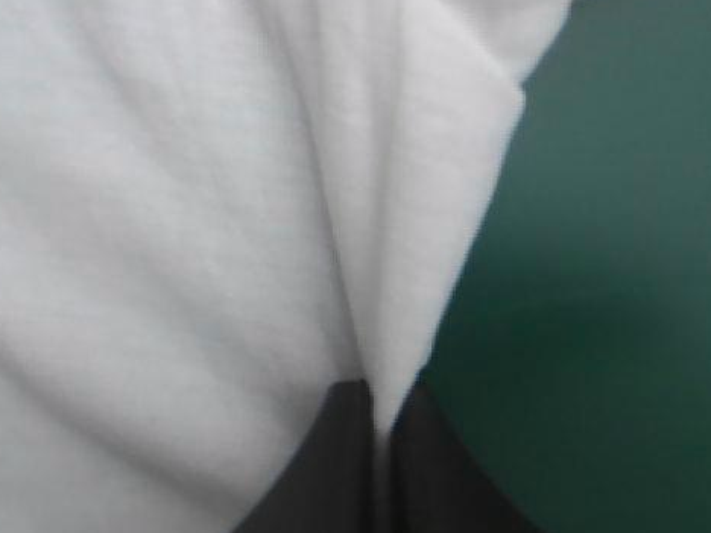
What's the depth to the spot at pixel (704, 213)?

~0.120 metres.

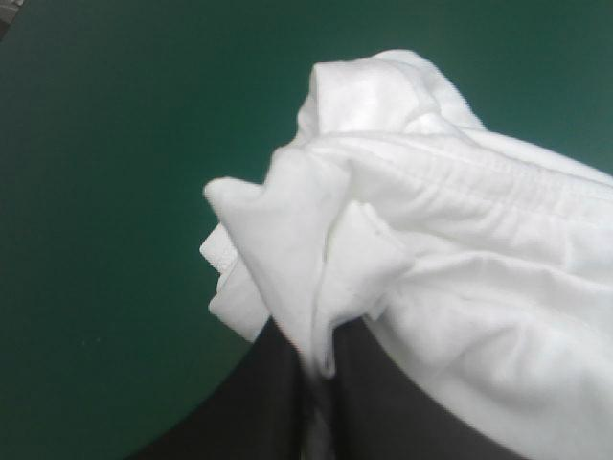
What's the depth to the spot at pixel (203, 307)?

~0.245 metres.

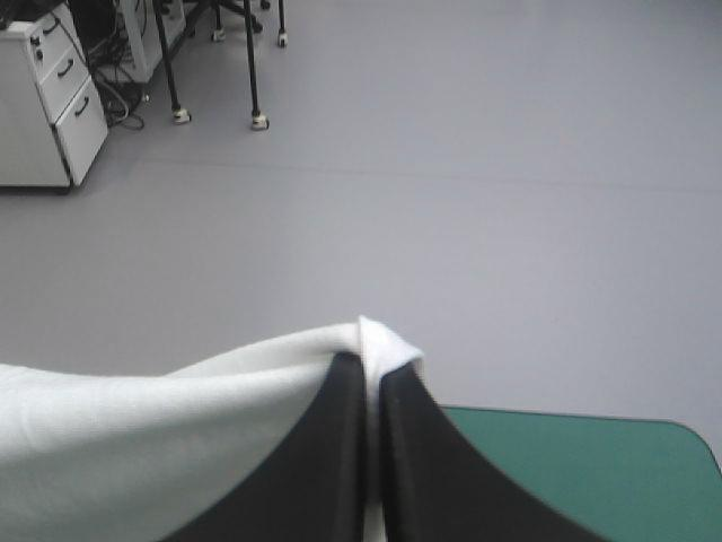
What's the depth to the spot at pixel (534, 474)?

~0.524 metres.

